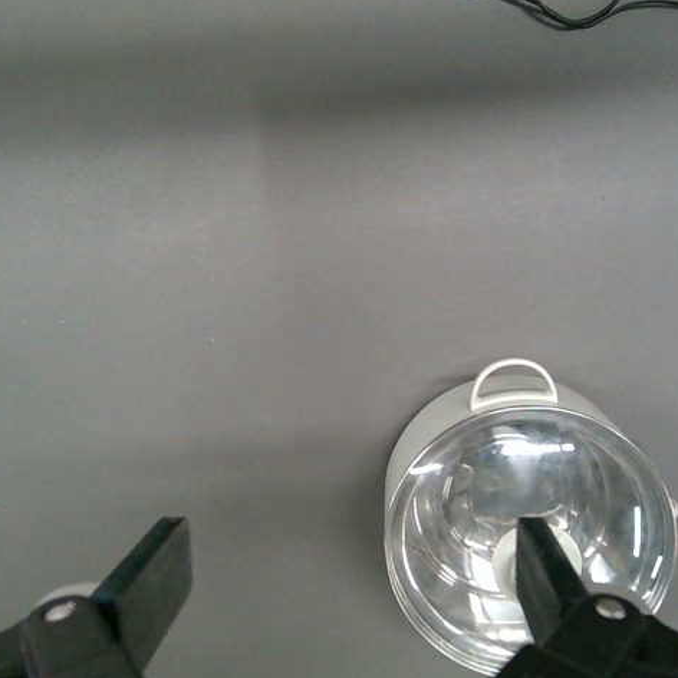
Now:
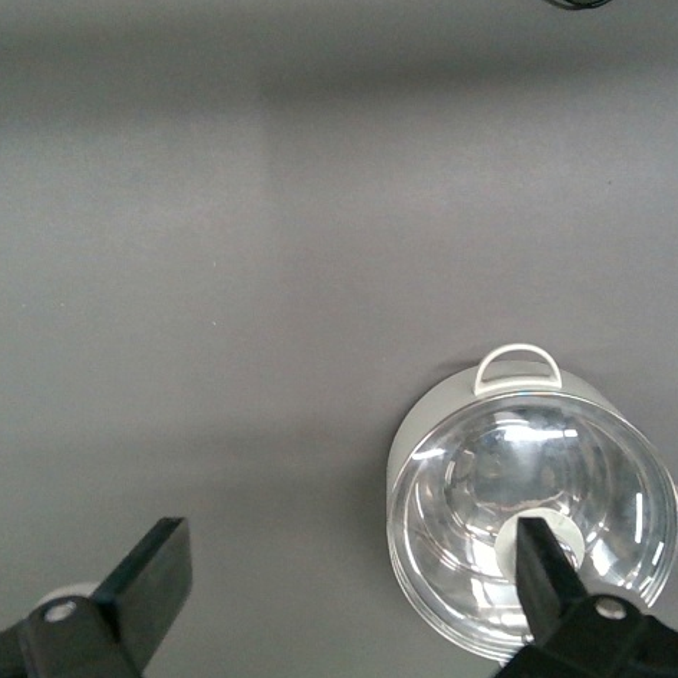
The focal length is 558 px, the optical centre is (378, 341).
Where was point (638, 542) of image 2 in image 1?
[636, 556]
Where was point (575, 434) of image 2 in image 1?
[572, 448]
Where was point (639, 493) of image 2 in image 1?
[637, 507]
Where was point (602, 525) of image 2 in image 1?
[600, 539]
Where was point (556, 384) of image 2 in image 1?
[552, 398]
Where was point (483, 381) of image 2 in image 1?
[479, 396]
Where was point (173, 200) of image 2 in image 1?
[172, 217]
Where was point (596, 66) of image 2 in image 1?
[589, 85]
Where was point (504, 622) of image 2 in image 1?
[502, 638]
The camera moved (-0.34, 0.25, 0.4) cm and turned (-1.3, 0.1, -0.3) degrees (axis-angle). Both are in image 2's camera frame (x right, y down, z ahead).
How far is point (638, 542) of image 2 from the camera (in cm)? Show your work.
In image 1: (636, 556)
Lens distortion: small
Corrected for the turn = (636, 556) rotated by (1.3, -0.1, 0.3) degrees = (632, 543)
Parallax in x = 632 - 638 = -6 px, too small to triangulate
Depth ≈ 50.3 cm
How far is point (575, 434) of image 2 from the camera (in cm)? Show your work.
In image 1: (572, 448)
Lens distortion: small
Corrected for the turn = (572, 448) rotated by (1.3, -0.1, 0.3) degrees = (570, 436)
Parallax in x = 570 - 575 = -5 px, too small to triangulate
Depth ≈ 53.1 cm
